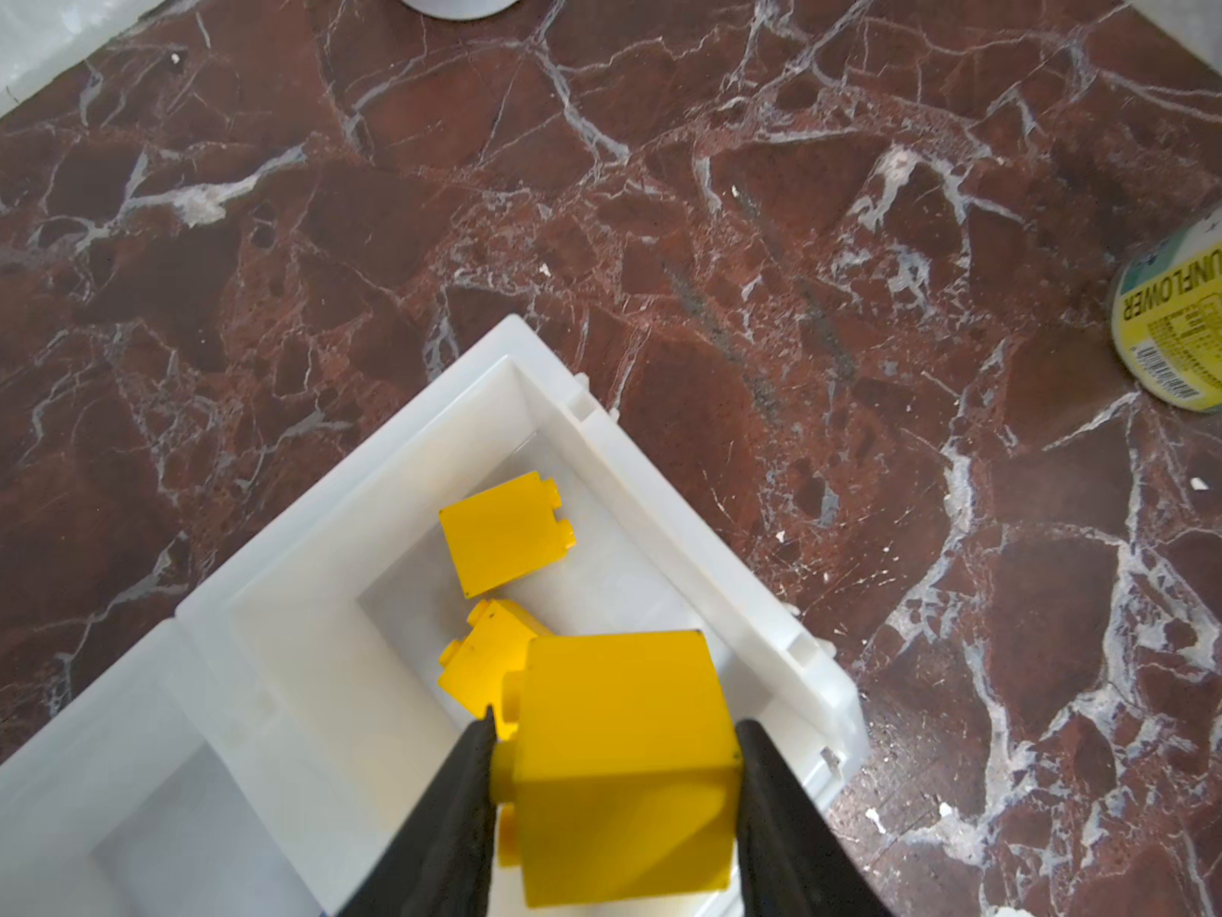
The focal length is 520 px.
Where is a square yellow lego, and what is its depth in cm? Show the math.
Pixel: (507, 536)
Edges: (452, 555), (554, 513)
Apparent span = √((554 − 452)² + (555 − 513)²) = 110 px
Physical span ≈ 3.9 cm
Depth = focal length × physical span / apparent span = 520 × 3.9 / 110 = 18.4 cm
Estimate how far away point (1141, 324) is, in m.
0.236
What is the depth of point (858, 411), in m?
0.239
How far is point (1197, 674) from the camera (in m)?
0.222
